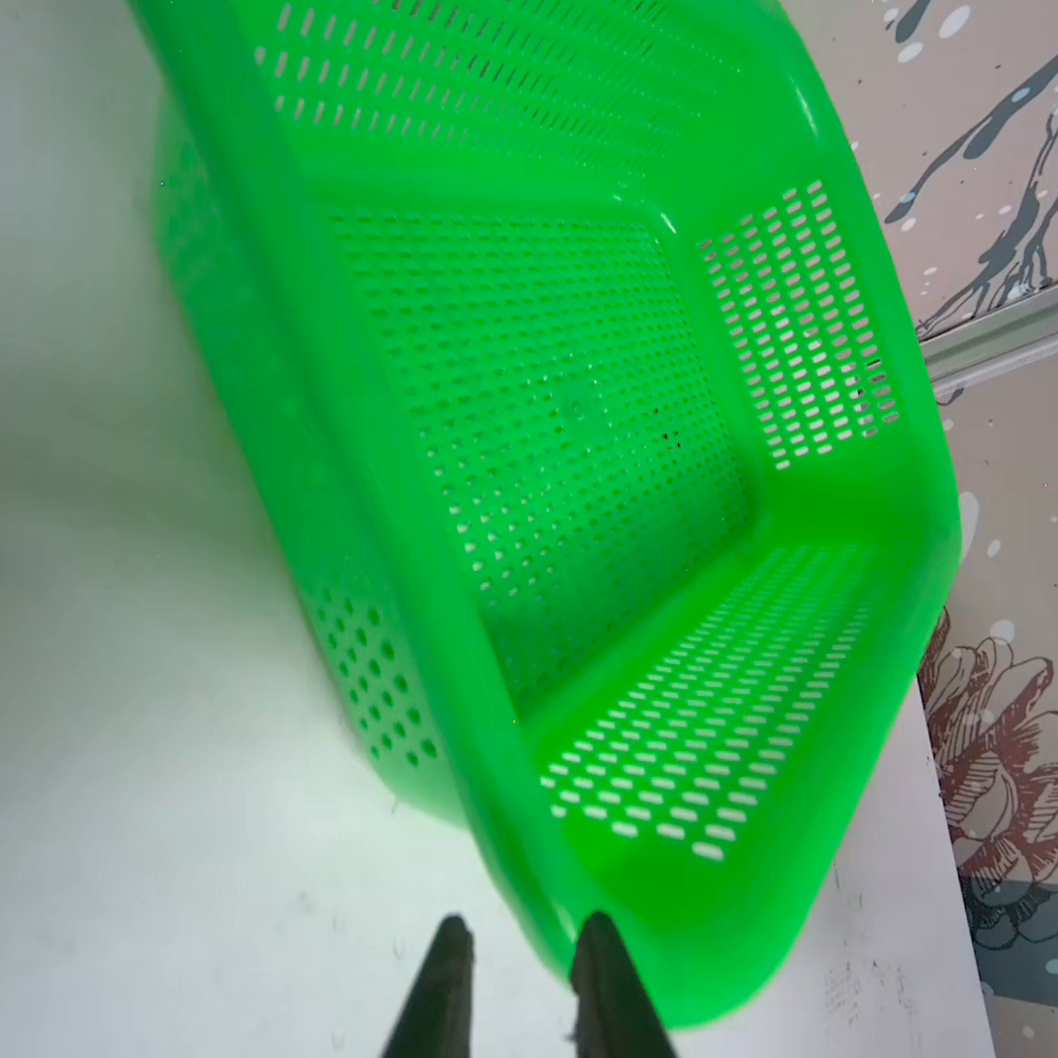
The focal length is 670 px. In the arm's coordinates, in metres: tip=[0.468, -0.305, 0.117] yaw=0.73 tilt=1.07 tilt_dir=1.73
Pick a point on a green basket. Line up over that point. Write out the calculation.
Green basket: at (522, 239)
Spot straight below the gripper: (221, 904)
Error right in the image ~ 0.086 m
Error up in the image ~ 0.241 m
Image right, in the arm's axes = (cos(yaw), sin(yaw)) = (cos(0.73), sin(0.73)) = (0.745, 0.667)
Image up, in the arm's axes = (-sin(yaw), cos(yaw)) = (-0.667, 0.745)
Move = error right * image right + error up * image up = 0.086 * (0.745, 0.667) + 0.241 * (-0.667, 0.745) = (-0.097, 0.237) m
Target = tip + move = (0.468, -0.305) + (-0.097, 0.237) = (0.371, -0.068) m
Distance to move = sqrt((-0.097)**2 + 0.237**2) = 0.256 m
Lined up to begin with (within 0.02 m)? 0.256 >= 0.02, so no
